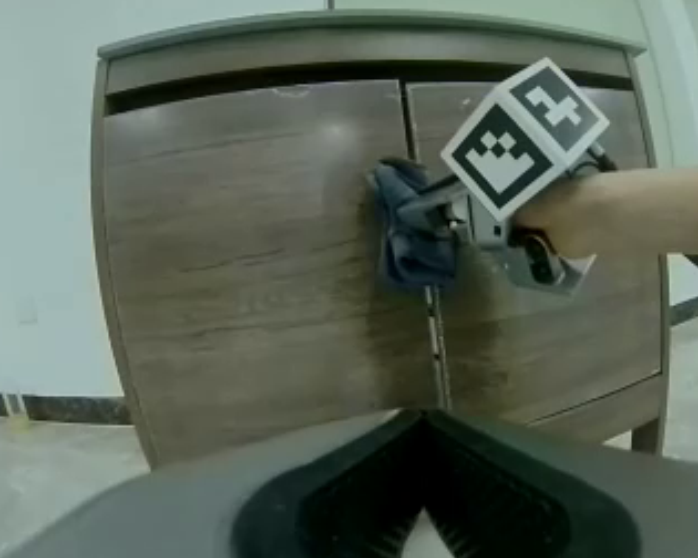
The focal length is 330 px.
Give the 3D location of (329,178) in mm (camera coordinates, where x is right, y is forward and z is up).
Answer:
(-24, 360, 111)

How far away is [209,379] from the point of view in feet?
1.243

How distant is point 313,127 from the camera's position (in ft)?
1.162

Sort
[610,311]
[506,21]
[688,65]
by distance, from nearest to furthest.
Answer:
[506,21], [610,311], [688,65]

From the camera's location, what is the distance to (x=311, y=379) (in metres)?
0.383

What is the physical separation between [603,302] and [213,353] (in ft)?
1.634

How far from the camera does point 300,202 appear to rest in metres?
0.362

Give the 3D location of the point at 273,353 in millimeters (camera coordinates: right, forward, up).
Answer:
(-86, 378, -84)

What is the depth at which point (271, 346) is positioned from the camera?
1.238 ft

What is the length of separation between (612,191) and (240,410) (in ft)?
1.391

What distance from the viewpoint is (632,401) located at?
38.3 cm

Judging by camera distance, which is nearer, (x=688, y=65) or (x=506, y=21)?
(x=506, y=21)

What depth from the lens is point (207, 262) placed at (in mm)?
366

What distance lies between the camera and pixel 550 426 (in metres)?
0.388

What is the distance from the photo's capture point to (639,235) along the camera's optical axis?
167mm

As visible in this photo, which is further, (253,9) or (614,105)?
(253,9)

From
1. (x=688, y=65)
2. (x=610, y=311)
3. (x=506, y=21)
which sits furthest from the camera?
(x=688, y=65)

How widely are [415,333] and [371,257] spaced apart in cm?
10.2

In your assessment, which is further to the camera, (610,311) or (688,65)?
(688,65)

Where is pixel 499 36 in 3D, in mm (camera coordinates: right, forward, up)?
(186, 338, 318)

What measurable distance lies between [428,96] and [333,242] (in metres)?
0.207

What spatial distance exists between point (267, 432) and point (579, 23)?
1.745 m

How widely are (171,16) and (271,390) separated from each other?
112.7 cm
